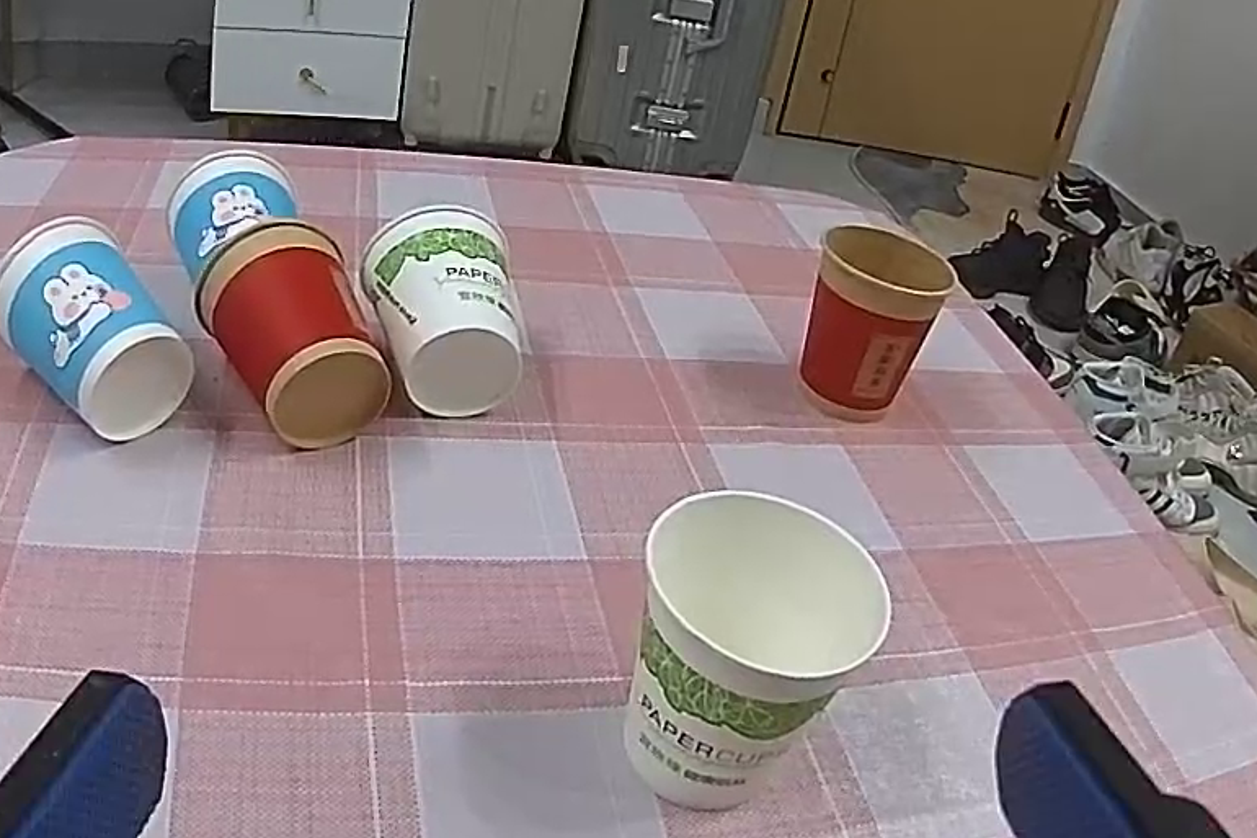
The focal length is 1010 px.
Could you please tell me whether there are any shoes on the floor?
Yes, there are several.
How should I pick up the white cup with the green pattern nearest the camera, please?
Grip it gently around the sides so the thin paper wall isn't crushed.
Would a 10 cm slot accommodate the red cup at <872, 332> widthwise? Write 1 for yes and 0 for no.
1
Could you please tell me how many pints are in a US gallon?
Eight pints
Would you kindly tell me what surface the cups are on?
A table with a pink-and-white checked cloth
